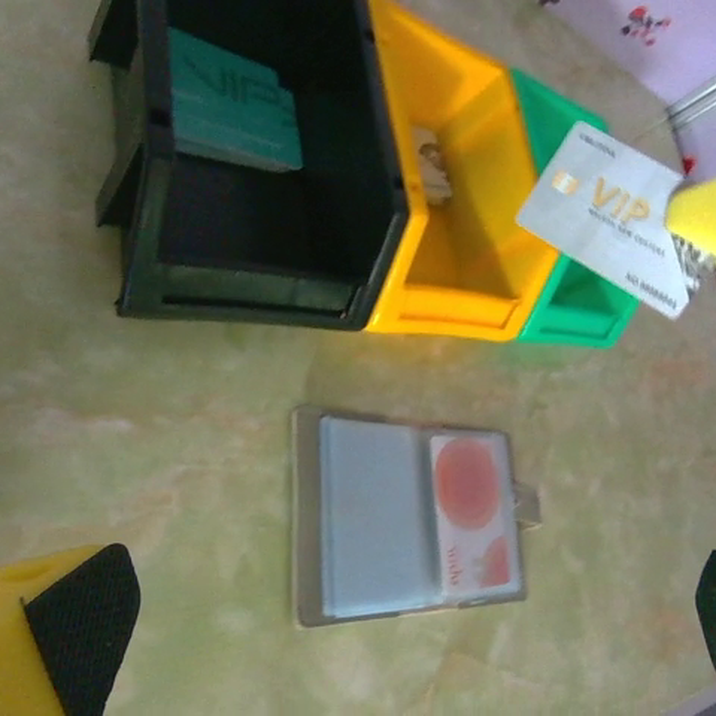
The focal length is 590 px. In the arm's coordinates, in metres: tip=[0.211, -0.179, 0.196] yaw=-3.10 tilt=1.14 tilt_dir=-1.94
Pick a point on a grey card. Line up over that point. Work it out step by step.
Grey card: pixel (609, 217)
Going straight down, the gripper lands at: (107, 599)
Offset right in the picture: about 0.133 m
Offset up in the picture: about 0.159 m
Picture right, in the arm's axes = (cos(yaw), sin(yaw)) = (cos(-3.10), sin(-3.10)) = (-0.999, -0.042)
Picture up, in the arm's axes = (-sin(yaw), cos(yaw)) = (0.042, -0.999)
Move = offset right * picture right + offset up * picture up = 0.133 * (-0.999, -0.042) + 0.159 * (0.042, -0.999) = (-0.126, -0.164) m
Target = tip + move = (0.211, -0.179) + (-0.126, -0.164) = (0.085, -0.343) m
Length of the move = sqrt((-0.126)^2 + (-0.164)^2) = 0.207 m
Lined up to begin with (within 0.02 m)? 0.207 >= 0.02, so no
